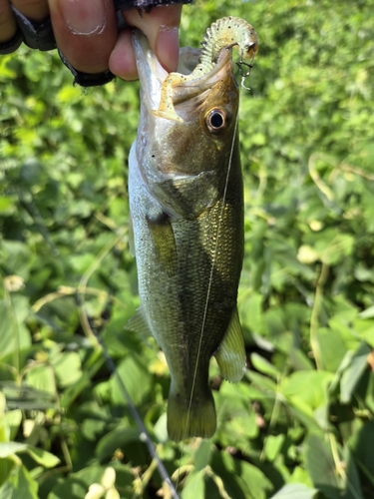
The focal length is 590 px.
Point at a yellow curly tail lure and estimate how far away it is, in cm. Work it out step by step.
Location: (209, 57)
Endpoints: (153, 113), (249, 24)
Size in pixels = √((249 − 153)² + (113 − 24)²) = 131 px
Physical size ≈ 5.0 cm
Distance from the camera = focal length × physical size ÷ size in pixels = 590 × 5.0 ÷ 131 = 22.5 cm
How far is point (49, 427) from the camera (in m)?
0.317
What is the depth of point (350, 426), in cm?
33.0
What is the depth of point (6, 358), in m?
0.321
